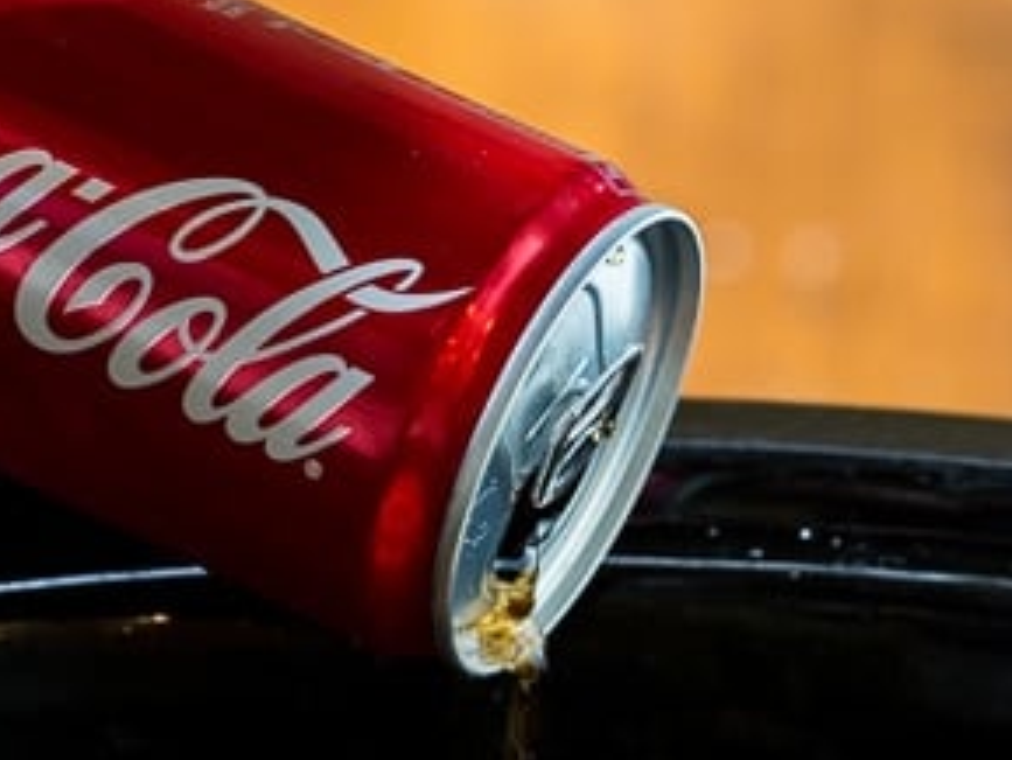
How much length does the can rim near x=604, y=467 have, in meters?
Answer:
Best guess, 0.052 meters.
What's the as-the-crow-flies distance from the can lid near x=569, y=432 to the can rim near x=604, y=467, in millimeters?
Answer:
It comes to 12 millimeters.
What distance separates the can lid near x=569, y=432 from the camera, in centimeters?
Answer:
50.3 centimeters, roughly.
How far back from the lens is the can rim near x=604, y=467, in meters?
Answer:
The depth is 0.514 meters.
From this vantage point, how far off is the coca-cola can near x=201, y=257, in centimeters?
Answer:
Depth: 48.3 centimeters.
